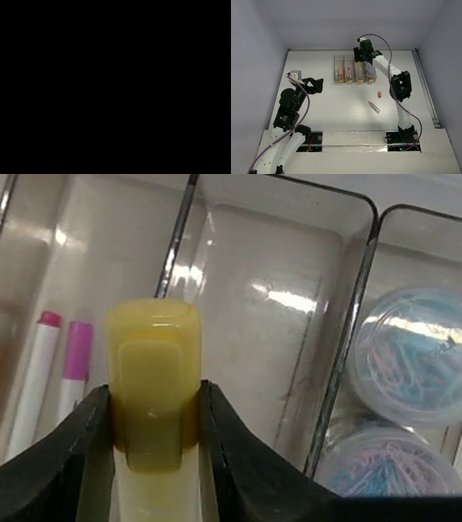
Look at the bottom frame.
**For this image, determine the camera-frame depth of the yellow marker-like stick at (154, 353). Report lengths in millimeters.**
About 127 mm

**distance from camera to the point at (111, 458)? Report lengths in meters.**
About 0.13 m

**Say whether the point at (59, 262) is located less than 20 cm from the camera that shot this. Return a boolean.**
False

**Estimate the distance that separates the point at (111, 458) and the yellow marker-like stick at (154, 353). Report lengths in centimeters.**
About 3 cm

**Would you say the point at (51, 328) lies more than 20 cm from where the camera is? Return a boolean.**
True

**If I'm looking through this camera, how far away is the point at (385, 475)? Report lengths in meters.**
About 0.23 m

